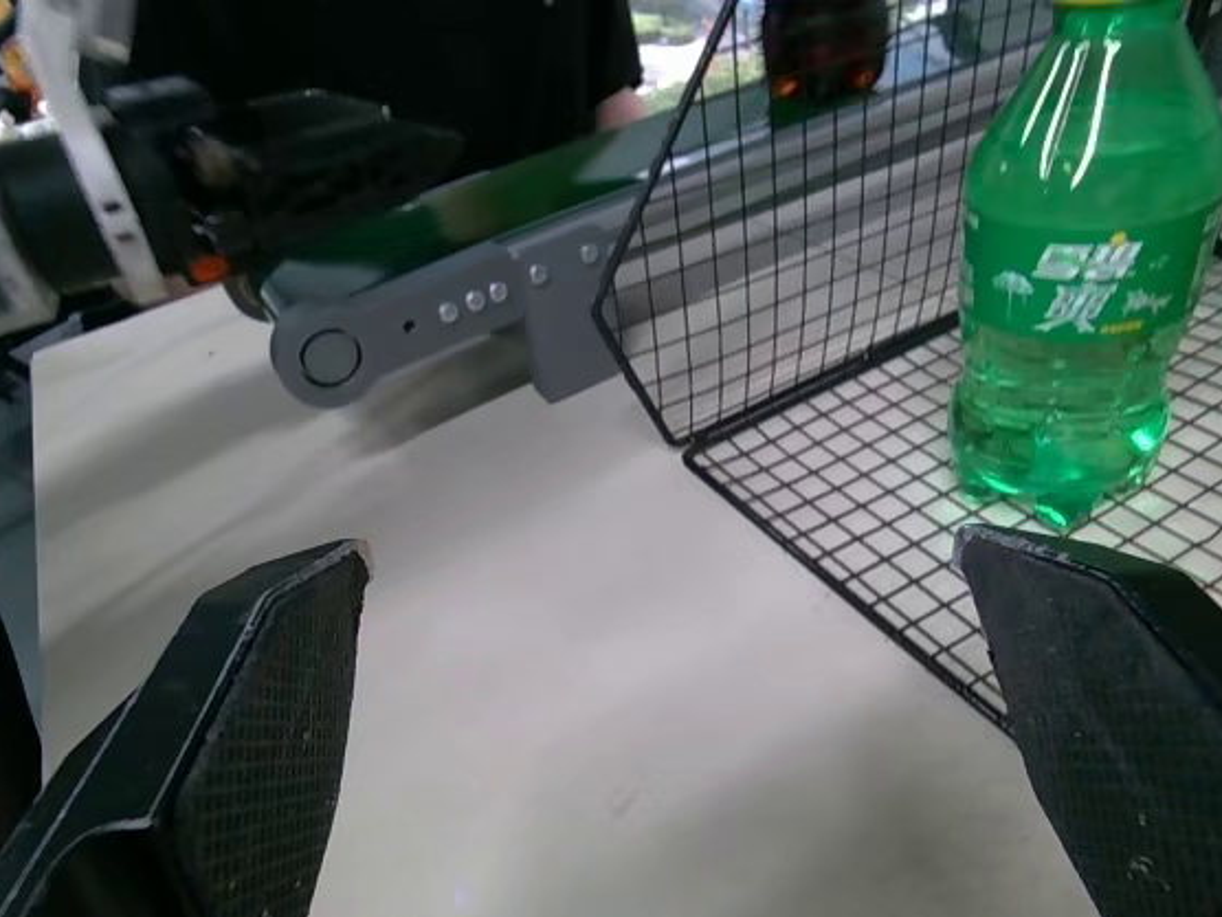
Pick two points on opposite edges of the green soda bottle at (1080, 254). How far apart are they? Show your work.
True size ≈ 6.0 cm
Edge pixels: (962, 222), (1201, 287)
Size in the image = √((1201 − 962)² + (287 − 222)²) = 248 px
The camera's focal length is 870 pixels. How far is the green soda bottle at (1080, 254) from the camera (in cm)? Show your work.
Depth = focal length × true size ÷ size in the image = 870 × 6.0 ÷ 248 = 21.0 cm
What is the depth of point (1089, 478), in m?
0.250
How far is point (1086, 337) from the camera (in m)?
0.224
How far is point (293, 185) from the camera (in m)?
0.265
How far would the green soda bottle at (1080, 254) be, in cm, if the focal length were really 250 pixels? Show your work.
Depth = focal length × true size ÷ size in the image = 250 × 6.0 ÷ 248 = 6.0 cm
